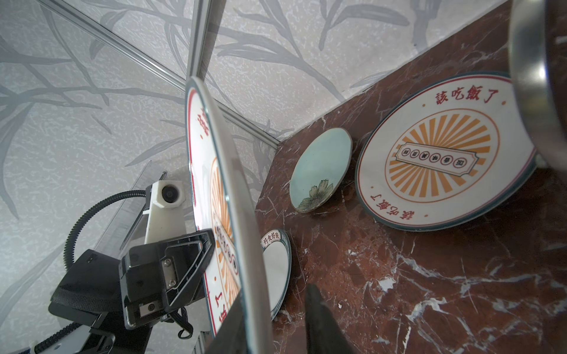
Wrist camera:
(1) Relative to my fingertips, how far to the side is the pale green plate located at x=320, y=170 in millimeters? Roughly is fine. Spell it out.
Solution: right one hundred nine millimetres
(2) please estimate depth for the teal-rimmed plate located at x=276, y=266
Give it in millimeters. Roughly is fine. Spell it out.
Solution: four hundred fifty-eight millimetres
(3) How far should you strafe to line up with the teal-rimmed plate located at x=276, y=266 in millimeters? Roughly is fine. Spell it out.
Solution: right five millimetres
